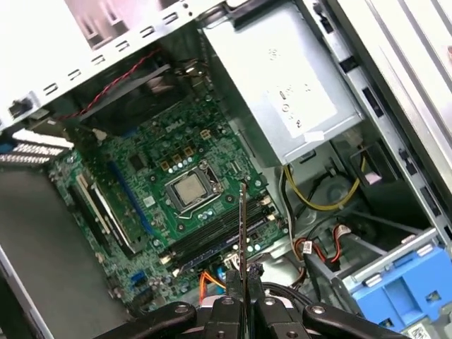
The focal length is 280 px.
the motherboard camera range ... 374mm
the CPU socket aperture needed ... 48mm
